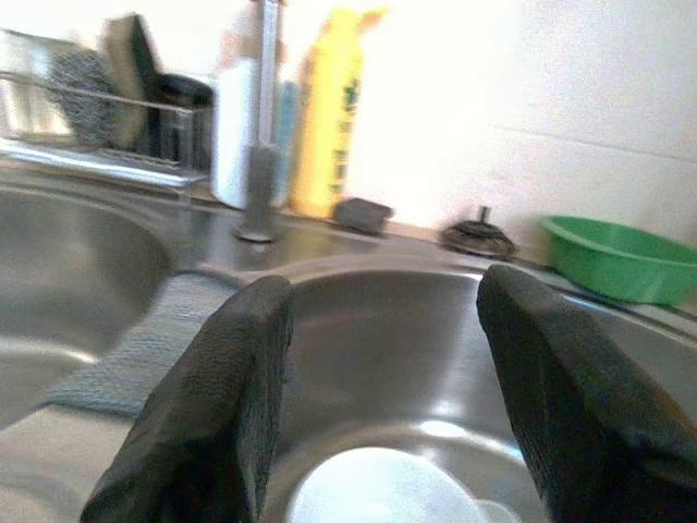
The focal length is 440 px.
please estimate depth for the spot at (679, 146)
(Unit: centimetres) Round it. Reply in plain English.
Relative to the camera, the spot at (679, 146) sits at a depth of 41 centimetres.
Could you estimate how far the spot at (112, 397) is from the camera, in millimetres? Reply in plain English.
The distance from the camera to the spot at (112, 397) is 161 millimetres.
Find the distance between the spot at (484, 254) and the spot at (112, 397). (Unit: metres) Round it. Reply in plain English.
The distance separating the spot at (484, 254) and the spot at (112, 397) is roughly 0.32 metres.
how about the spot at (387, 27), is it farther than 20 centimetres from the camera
yes
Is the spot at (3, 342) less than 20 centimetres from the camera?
no
